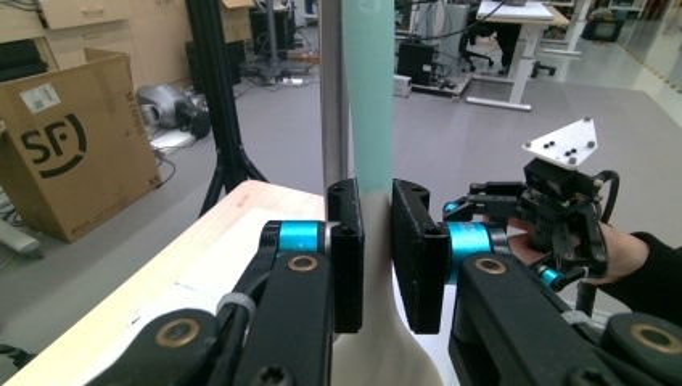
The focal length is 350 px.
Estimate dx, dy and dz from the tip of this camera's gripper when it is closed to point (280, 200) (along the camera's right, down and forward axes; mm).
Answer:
(-129, 7, 575)

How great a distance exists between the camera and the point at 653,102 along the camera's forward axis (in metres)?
3.202

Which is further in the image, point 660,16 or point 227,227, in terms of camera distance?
point 660,16

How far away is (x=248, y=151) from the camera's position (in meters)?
2.297

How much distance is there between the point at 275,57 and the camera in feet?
11.823

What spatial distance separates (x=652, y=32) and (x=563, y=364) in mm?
6584

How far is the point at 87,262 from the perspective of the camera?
1.426m

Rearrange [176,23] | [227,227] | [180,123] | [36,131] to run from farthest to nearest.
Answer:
1. [176,23]
2. [180,123]
3. [36,131]
4. [227,227]

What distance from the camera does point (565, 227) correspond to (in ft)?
1.036

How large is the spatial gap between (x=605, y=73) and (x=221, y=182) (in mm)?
4545

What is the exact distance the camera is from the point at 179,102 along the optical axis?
240.9 cm

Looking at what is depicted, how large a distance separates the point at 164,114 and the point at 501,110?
2644 millimetres

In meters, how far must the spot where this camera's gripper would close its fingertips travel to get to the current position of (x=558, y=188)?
0.271

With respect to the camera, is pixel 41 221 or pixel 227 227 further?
pixel 41 221

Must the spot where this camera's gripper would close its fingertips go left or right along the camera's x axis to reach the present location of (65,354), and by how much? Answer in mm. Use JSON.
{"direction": "left", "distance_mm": 338}

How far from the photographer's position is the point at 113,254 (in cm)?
147.0

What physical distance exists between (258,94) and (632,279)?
128.82 inches

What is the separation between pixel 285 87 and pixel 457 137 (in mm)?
1783

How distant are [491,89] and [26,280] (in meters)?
3.663

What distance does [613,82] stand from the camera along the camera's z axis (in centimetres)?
368.5

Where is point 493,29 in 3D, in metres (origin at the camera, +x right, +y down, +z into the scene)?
(1.495, -1.610, 3.418)

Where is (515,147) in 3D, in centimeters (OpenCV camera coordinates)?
(119.0, -31.4, 237.5)

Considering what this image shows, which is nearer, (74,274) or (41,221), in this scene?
(74,274)

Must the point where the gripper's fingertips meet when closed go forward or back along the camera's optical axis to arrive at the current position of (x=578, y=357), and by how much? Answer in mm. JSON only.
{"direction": "back", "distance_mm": 68}

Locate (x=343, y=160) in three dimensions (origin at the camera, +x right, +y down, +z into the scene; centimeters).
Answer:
(0.2, -2.6, 27.9)

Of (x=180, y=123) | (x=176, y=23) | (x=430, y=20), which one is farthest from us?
(x=430, y=20)

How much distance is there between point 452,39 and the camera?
3344 mm
